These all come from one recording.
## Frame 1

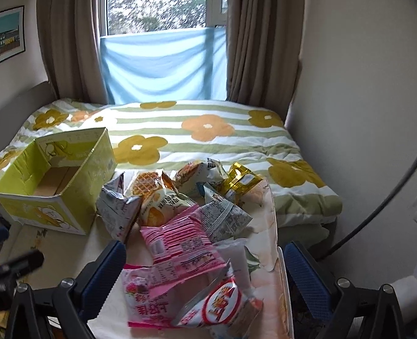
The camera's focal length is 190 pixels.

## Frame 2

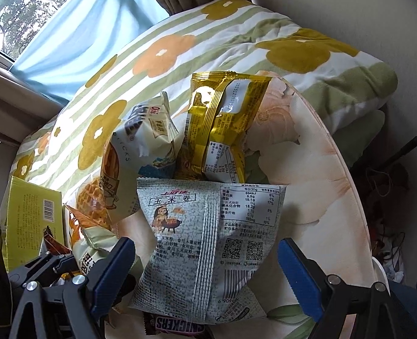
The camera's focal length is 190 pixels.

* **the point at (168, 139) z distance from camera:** 128 mm
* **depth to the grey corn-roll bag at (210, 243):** 103 mm
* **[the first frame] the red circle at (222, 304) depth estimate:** 179 mm
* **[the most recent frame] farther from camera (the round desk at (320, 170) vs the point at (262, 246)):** the round desk at (320, 170)
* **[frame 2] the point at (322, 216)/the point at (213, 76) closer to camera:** the point at (322, 216)
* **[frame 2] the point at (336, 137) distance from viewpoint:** 335 mm
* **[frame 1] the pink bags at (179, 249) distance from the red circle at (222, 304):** 96 mm
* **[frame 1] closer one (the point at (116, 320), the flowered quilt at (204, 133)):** the point at (116, 320)
